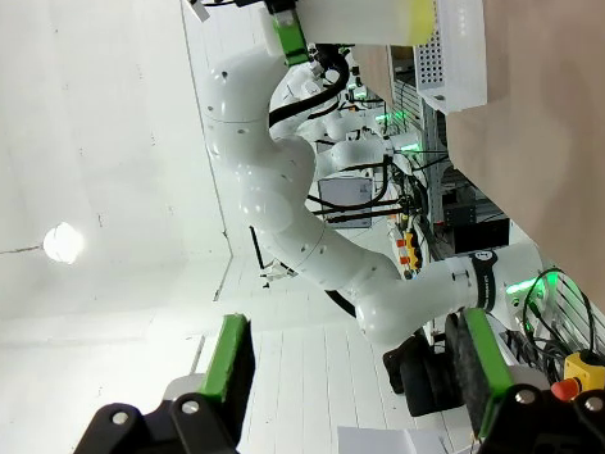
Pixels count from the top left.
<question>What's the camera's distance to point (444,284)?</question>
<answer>Approx. 0.87m</answer>
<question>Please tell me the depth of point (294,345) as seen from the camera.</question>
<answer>Approx. 3.40m</answer>
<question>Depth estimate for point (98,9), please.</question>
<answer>Approx. 4.02m</answer>
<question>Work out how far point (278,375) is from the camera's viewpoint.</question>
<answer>Approx. 3.11m</answer>
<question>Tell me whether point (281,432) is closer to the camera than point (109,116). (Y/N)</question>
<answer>Y</answer>
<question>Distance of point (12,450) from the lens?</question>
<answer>Approx. 2.51m</answer>
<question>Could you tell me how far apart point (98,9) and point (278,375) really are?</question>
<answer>Approx. 3.84m</answer>
